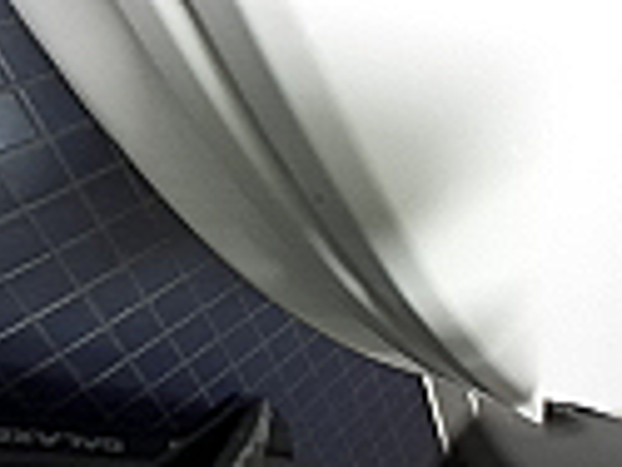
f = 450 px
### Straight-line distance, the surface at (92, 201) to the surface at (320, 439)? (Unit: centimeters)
55.8 centimetres

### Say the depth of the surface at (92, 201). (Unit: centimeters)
50.4 centimetres

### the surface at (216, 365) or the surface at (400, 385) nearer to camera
the surface at (216, 365)

